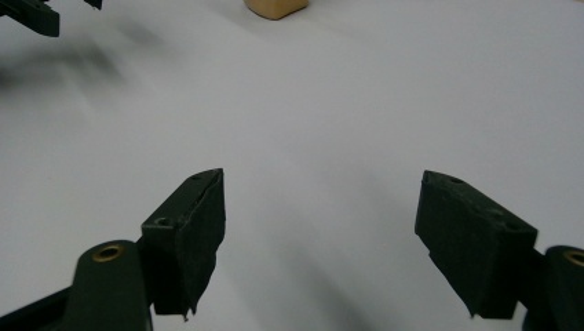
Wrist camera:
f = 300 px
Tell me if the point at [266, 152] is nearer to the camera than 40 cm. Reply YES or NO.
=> YES
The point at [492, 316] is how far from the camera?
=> approx. 0.074 m
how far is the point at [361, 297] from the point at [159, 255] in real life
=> approx. 0.112 m
